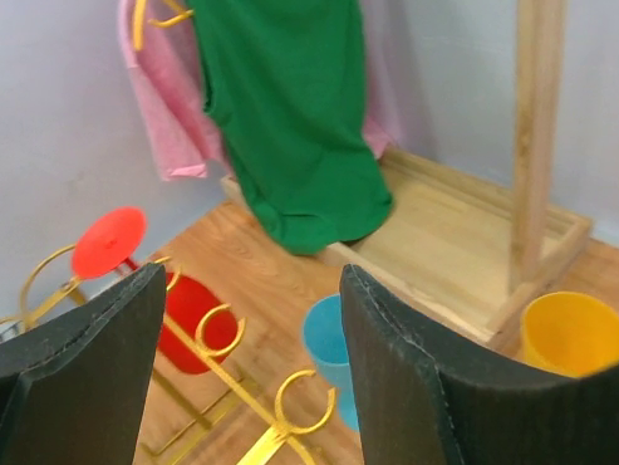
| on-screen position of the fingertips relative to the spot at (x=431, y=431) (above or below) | above |
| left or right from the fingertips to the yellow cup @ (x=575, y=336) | right |
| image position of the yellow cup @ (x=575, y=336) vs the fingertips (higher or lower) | lower |
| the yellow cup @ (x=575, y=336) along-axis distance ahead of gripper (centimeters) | 13 |
